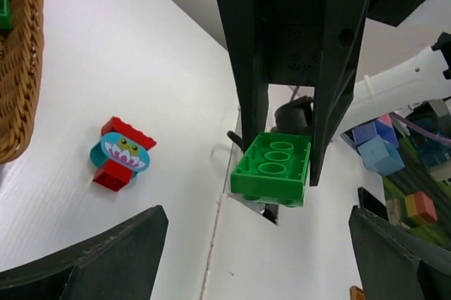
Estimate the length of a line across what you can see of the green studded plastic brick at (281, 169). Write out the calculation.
Actual span ≈ 3.2 cm
Endpoints: (237, 165), (307, 172)
Span in pixels = √((307 - 237)² + (172 - 165)²) = 70 px
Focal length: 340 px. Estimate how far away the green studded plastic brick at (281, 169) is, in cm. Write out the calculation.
Depth = focal length · actual span / span in pixels = 340 · 3.2 / 70 = 15.5 cm
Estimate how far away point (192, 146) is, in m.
0.537
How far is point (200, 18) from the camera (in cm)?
72.4
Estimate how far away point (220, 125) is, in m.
0.611
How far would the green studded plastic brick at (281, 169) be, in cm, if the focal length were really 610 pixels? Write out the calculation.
Depth = focal length · actual span / span in pixels = 610 · 3.2 / 70 = 27.9 cm
